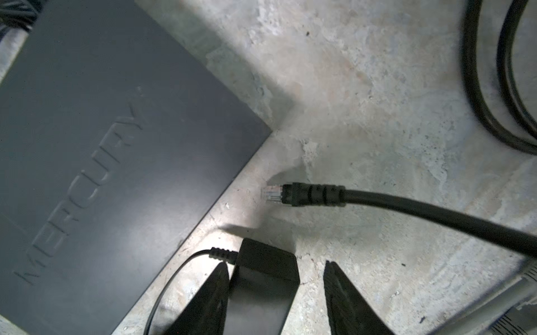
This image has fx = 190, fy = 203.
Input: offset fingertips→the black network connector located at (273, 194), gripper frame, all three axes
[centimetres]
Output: It needs 0.0 centimeters to the left, 2.2 centimeters up and 3.0 centimeters forward.
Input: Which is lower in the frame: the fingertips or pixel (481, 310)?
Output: In the frame, pixel (481, 310) appears lower than the fingertips.
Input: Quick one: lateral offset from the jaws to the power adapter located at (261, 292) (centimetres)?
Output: Looks like 0.6 centimeters to the left.
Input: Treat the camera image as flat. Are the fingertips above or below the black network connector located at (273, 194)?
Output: The fingertips appear below the black network connector located at (273, 194) in the camera image.
